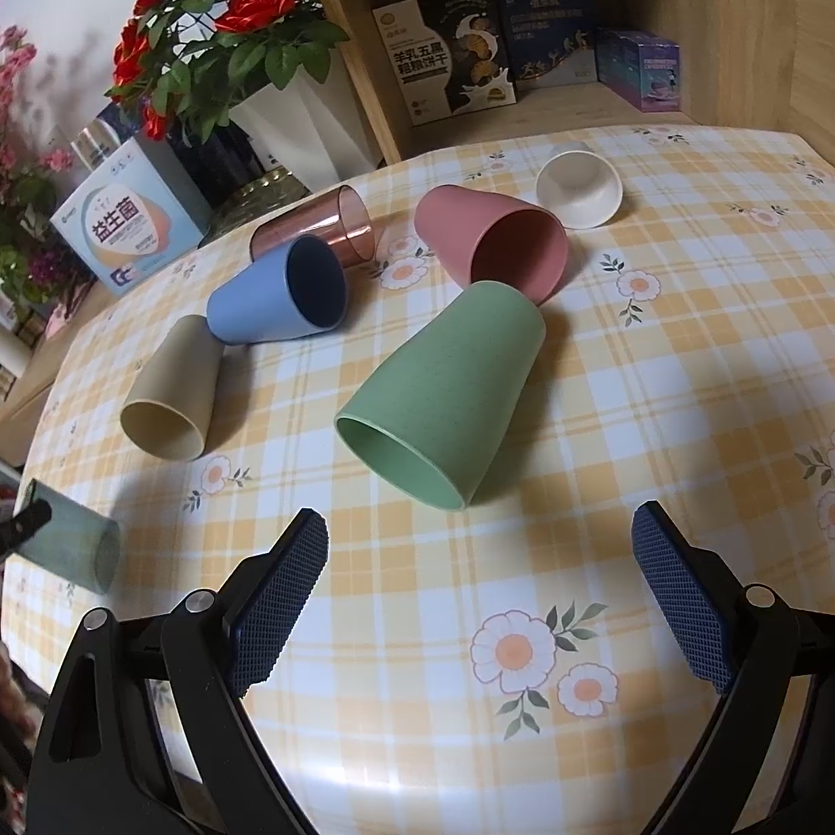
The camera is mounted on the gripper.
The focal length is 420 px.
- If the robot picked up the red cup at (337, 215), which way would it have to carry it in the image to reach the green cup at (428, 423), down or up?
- down
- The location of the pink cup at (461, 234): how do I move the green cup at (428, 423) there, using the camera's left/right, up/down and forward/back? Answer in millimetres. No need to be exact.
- 10 millimeters to the right, 107 millimeters up, 70 millimeters forward
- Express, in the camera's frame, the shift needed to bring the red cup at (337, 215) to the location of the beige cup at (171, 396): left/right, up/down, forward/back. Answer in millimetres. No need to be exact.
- 100 millimeters to the left, 137 millimeters down, 54 millimeters back
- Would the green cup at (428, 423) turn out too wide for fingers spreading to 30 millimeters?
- yes
